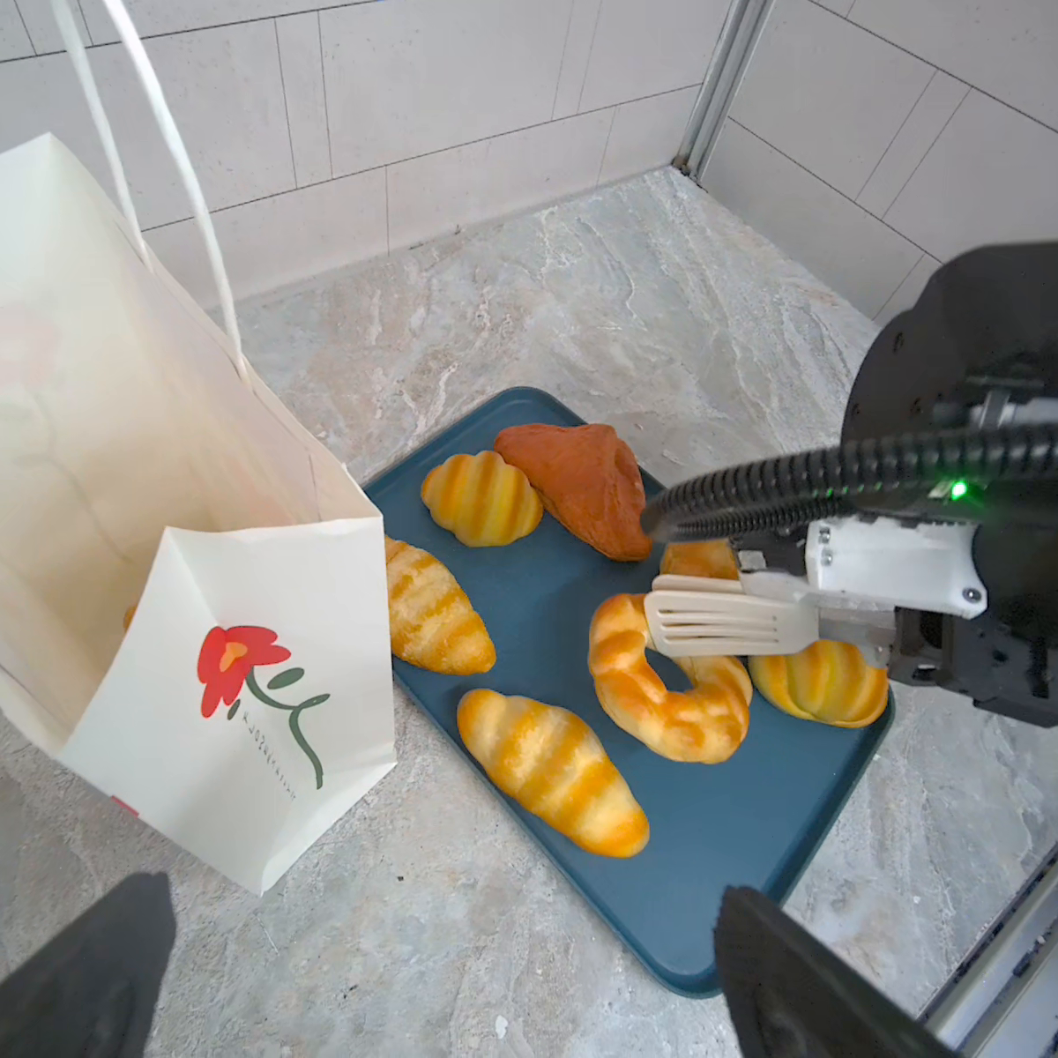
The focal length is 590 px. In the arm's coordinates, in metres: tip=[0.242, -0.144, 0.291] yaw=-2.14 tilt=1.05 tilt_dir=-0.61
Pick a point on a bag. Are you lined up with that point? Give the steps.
Bag: pixel (179, 750)
Where the gripper would land if lowered straight down: (402, 959)
Gap right in the picture ≈ -0.077 m
Gap up in the picture ≈ 0.048 m
Picture right, in the arm's axes = (cos(yaw), sin(yaw)) = (cos(-2.14), sin(-2.14)) = (-0.539, -0.842)
Picture up, in the arm's axes = (-sin(yaw), cos(yaw)) = (0.842, -0.539)
Move = gap right × picture right + gap up × picture up = -0.077 × (-0.539, -0.842) + 0.048 × (0.842, -0.539) = (0.082, 0.039) m
Goal = tip + move = (0.242, -0.144) + (0.082, 0.039) = (0.324, -0.105) m
Length of the move = √(0.082² + 0.039²) = 0.091 m
Lined up (within 0.02 m)? 0.091 ≥ 0.02, so no
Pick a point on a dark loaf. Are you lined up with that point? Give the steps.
Dark loaf: pixel (583, 486)
Where the gripper would land if lowered straight down: (402, 959)
Gap right in the picture ≈ 0.125 m
Gap up in the picture ≈ 0.281 m
Picture right, in the arm's axes = (cos(yaw), sin(yaw)) = (cos(-2.14), sin(-2.14)) = (-0.539, -0.842)
Picture up, in the arm's axes = (-sin(yaw), cos(yaw)) = (0.842, -0.539)
Move = gap right × picture right + gap up × picture up = 0.125 × (-0.539, -0.842) + 0.281 × (0.842, -0.539) = (0.169, -0.257) m
Goal = tip + move = (0.242, -0.144) + (0.169, -0.257) = (0.411, -0.401) m
Length of the move = √(0.169² + (-0.257)²) = 0.308 m
Lined up (within 0.02 m)? 0.308 ≥ 0.02, so no
